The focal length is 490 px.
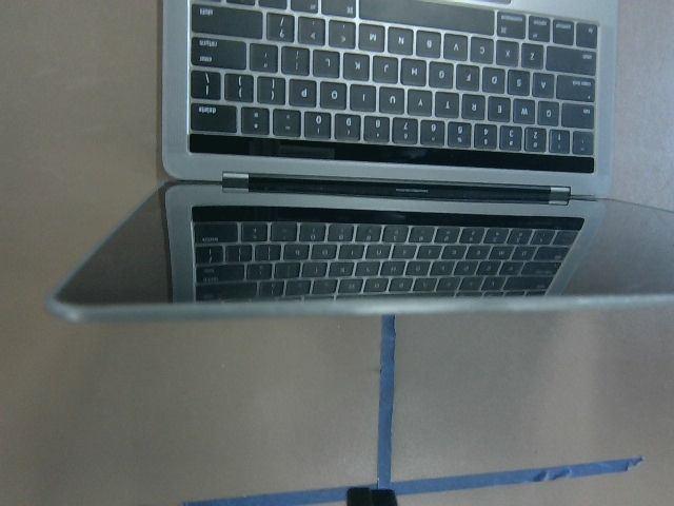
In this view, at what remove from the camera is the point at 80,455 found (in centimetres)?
28.8

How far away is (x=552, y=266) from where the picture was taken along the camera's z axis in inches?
6.59

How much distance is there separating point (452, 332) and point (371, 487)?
118mm

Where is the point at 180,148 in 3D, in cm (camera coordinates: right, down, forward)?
(-9.1, -6.3, 28.5)

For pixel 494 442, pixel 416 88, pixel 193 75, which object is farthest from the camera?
pixel 494 442

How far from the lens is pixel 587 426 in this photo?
1.210 feet

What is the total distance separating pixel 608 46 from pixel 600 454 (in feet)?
0.989

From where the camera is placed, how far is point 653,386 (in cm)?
38.1

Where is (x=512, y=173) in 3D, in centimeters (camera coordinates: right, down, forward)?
(11.9, -5.6, 33.4)

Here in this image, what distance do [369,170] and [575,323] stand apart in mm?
194

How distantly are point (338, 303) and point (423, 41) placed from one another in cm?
25.1

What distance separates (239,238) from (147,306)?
0.079 metres

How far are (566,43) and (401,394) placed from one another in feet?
0.875

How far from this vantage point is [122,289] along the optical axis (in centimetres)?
11.0

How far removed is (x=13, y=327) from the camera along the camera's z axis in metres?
0.277

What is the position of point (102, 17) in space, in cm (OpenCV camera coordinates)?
(-13.4, -13.6, 27.8)

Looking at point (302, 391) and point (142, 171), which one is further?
point (302, 391)

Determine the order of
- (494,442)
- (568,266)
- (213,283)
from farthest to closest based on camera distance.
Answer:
(494,442), (568,266), (213,283)

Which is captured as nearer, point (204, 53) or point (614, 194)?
point (204, 53)

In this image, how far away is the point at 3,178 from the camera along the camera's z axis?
0.891 feet

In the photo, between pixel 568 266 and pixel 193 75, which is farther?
pixel 193 75

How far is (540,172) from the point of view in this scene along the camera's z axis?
0.339 metres

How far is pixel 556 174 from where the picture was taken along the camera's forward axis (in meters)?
0.342
